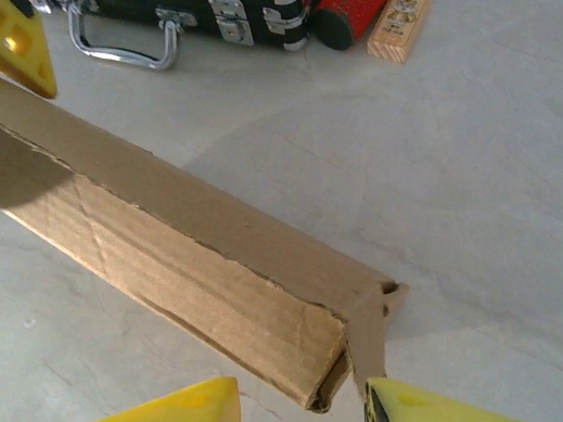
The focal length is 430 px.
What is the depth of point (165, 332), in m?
0.277
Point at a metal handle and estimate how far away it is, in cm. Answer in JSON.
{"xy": [117, 53], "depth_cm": 35.4}
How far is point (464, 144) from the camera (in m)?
0.292
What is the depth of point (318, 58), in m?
0.336
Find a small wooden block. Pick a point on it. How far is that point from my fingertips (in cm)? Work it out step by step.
Where the fingertips would meet: at (302, 400), depth ~ 9.3 cm
Small wooden block: at (399, 22), depth ~ 31.8 cm
Ahead = object depth - fingertip depth = 31.8 - 9.3 = 22.5 cm
Right of the fingertips ~ 7.7 cm
Down from the fingertips ~ -19.9 cm
Total distance = sqrt(ahead**2 + right**2 + down**2) = sqrt(22.5**2 + 7.7**2 + (-19.9)**2) = 31.0 cm
